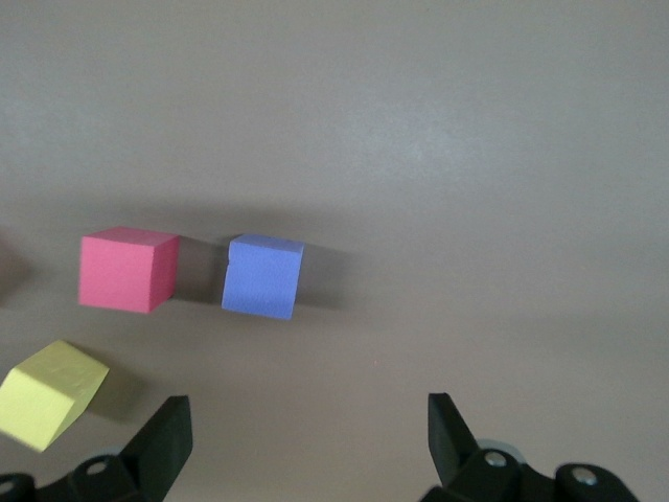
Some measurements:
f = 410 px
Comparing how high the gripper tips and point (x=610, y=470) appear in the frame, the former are higher.
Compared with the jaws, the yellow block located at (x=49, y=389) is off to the left.
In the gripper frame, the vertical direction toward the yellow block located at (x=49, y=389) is down.
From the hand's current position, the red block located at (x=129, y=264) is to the left.
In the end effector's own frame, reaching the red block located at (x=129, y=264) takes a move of 15.8 cm left, 3.1 cm up and 17.2 cm forward.
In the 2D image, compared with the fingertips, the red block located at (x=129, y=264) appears higher.
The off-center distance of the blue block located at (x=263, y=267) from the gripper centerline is 4.8 cm left.
